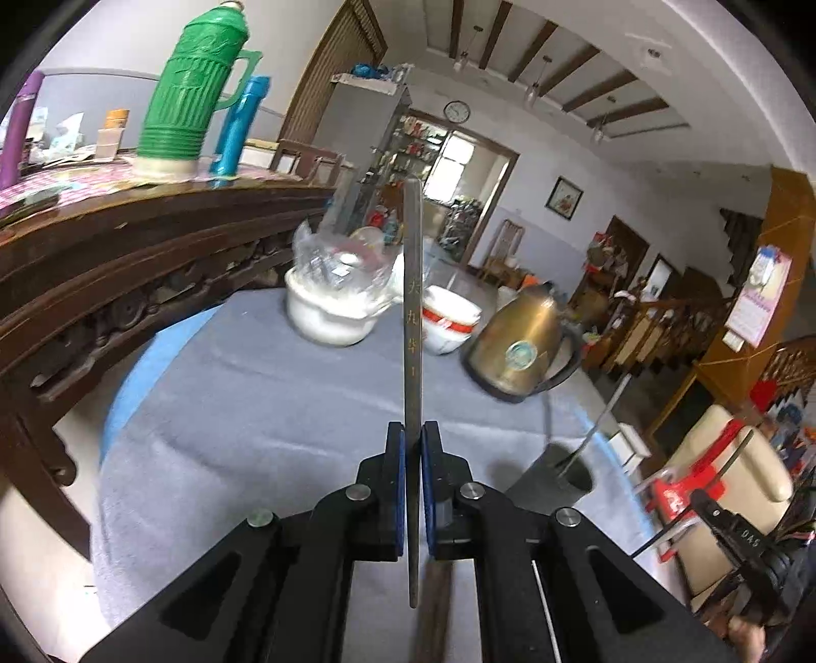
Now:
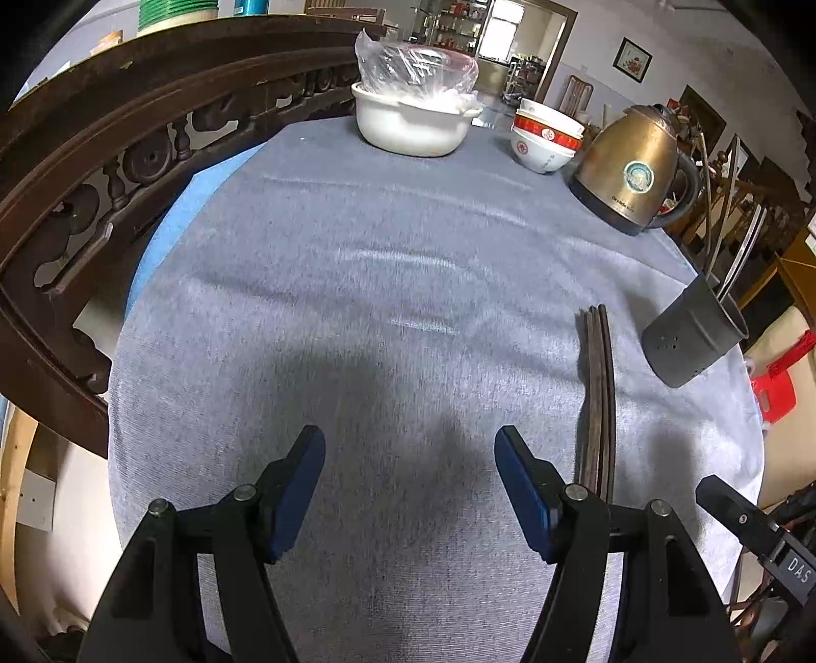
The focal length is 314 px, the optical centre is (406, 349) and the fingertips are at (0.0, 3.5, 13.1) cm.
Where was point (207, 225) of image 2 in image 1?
[169, 389]
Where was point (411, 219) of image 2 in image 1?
[316, 414]
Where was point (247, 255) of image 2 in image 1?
[198, 427]
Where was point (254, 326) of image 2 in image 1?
[203, 485]
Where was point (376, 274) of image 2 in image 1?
[285, 461]
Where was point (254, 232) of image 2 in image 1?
[203, 406]
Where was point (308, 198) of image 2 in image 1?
[242, 381]
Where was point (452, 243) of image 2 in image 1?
[345, 437]
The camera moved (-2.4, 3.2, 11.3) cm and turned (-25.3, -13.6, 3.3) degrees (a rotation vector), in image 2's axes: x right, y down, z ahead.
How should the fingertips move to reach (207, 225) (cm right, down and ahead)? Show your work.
Same point in image 1: (169, 389)
Lens distortion: too large to triangulate
Estimated depth ≈ 22.3 cm
Right of the camera ≈ -17.9 cm
Down from the camera ≈ -11.2 cm
Offset = (right, down, depth) - fingertips = (-17.9, -11.2, 22.3) - (0.0, 3.5, 13.1) = (-17.9, -14.7, 9.2) cm
Would the fingertips close on that exact spot? no
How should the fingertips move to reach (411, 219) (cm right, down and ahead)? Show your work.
Same point in image 1: (316, 414)
Lens distortion: too large to triangulate
Estimated depth ≈ 27.3 cm
Right of the camera ≈ 0.4 cm
Down from the camera ≈ -12.1 cm
Offset = (right, down, depth) - fingertips = (0.4, -12.1, 27.3) - (0.0, 3.5, 13.1) = (0.4, -15.6, 14.2) cm
Would the fingertips close on that exact spot? no
